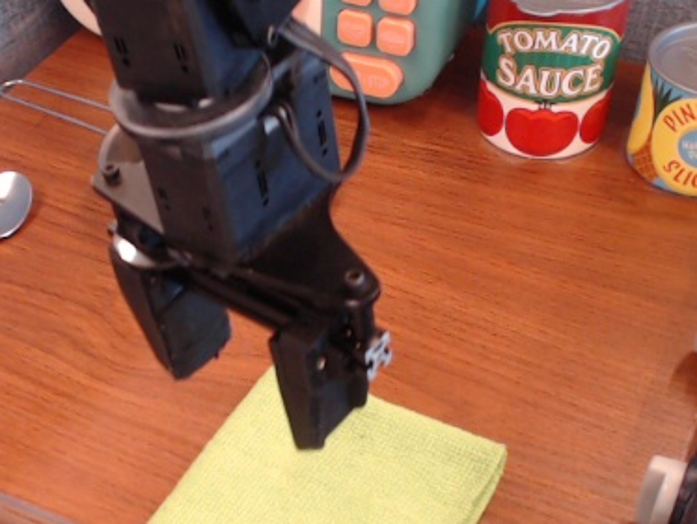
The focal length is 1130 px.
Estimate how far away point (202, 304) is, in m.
0.356
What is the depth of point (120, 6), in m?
0.257
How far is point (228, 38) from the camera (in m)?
0.264
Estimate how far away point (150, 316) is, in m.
0.342
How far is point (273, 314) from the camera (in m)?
0.311
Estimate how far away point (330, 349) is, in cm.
29.9
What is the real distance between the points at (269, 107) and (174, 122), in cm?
2.9
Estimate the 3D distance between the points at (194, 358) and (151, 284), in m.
0.038
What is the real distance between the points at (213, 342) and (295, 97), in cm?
10.3
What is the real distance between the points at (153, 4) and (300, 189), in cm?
7.1
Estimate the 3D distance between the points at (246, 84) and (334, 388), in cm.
9.4
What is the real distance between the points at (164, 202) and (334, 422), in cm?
8.2
